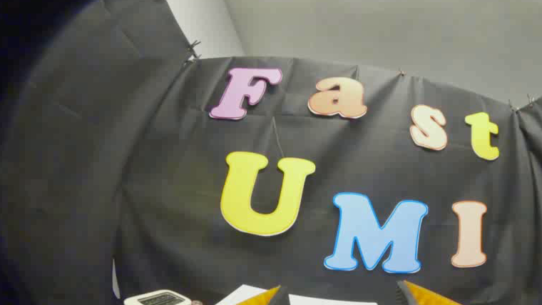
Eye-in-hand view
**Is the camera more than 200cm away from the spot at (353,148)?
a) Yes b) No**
b) No

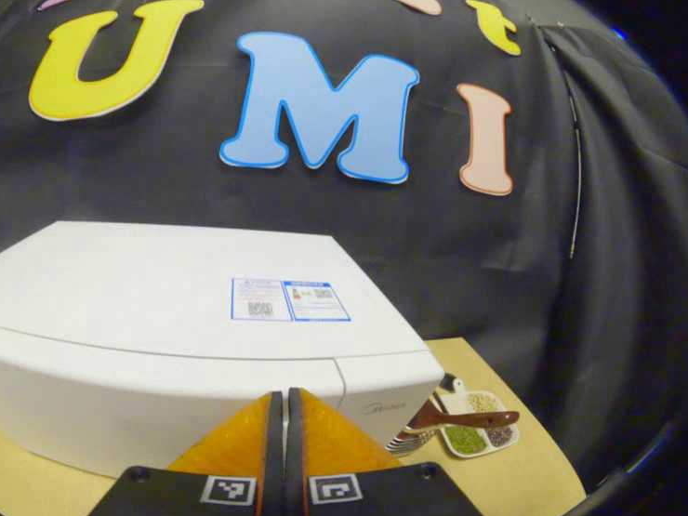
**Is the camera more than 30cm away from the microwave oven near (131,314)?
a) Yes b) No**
b) No

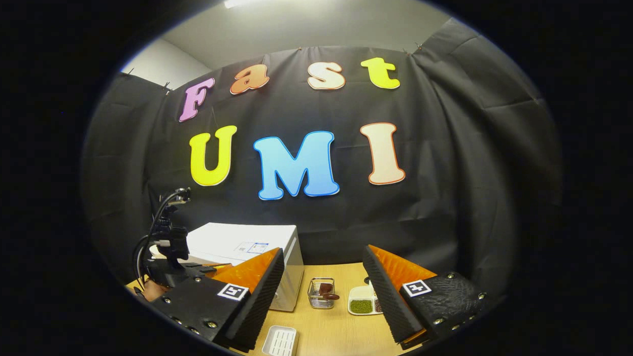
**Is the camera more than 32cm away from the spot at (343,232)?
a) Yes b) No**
a) Yes

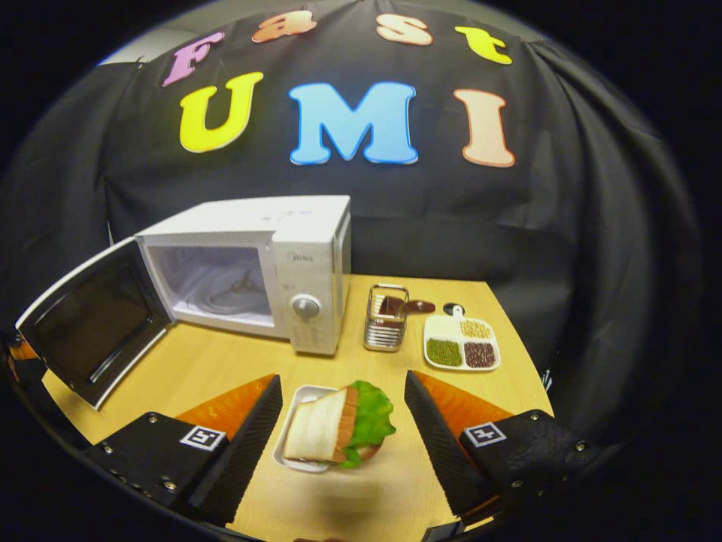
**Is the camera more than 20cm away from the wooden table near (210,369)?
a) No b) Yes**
b) Yes

